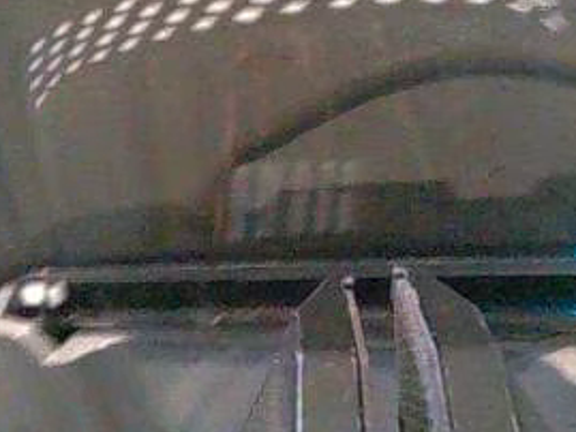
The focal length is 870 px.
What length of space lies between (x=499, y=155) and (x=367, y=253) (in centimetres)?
7.6

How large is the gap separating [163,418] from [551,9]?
0.901ft

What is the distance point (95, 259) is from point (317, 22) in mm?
180

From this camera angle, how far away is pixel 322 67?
14.05 inches

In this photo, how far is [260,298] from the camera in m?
0.40

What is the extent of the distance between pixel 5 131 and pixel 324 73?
17.7 cm

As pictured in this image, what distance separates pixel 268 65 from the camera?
0.37 meters

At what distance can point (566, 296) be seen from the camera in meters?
0.33

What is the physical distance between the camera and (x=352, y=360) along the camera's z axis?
8.8 cm

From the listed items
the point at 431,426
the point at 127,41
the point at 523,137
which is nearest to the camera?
the point at 431,426

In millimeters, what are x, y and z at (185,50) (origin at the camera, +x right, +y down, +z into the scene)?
(-45, -73, 379)

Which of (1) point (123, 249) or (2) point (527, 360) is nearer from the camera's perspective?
(2) point (527, 360)

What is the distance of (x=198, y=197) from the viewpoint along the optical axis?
0.41 metres

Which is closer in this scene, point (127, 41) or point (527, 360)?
point (527, 360)

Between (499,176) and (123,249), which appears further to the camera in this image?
(123,249)

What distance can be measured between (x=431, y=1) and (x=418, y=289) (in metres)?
0.25

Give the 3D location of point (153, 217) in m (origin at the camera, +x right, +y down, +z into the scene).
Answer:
(-0.066, 0.000, 0.425)

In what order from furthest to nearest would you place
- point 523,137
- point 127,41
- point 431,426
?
point 127,41
point 523,137
point 431,426

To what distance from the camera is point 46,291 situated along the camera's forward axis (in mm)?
451

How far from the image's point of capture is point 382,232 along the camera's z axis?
375 mm

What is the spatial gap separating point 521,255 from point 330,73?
107mm

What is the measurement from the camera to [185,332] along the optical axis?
0.42 metres

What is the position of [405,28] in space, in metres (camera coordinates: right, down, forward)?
(0.046, -0.073, 0.335)
